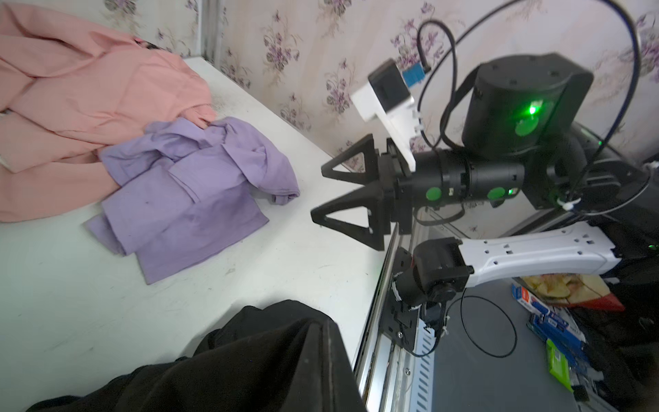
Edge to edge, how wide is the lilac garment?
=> 218 millimetres
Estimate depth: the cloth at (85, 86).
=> 369 millimetres
